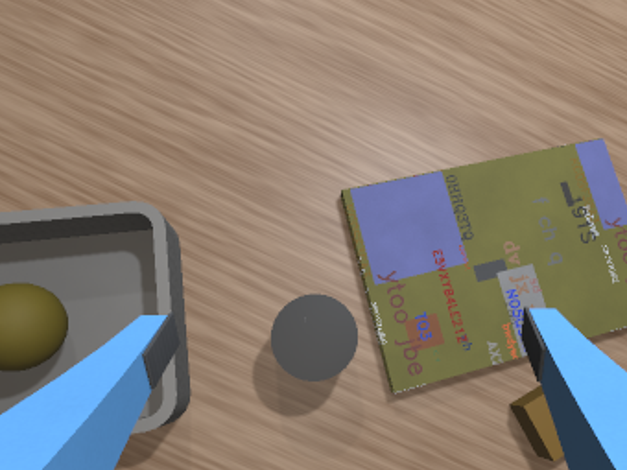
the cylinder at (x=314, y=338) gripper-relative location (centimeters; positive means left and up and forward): [4, -15, 21]
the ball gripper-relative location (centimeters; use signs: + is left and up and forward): [22, -12, 18]
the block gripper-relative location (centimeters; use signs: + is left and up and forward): [-12, -22, 20]
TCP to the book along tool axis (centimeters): 29
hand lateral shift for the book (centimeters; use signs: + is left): -9
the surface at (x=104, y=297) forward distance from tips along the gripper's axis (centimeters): 24
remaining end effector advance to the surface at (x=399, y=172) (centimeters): 34
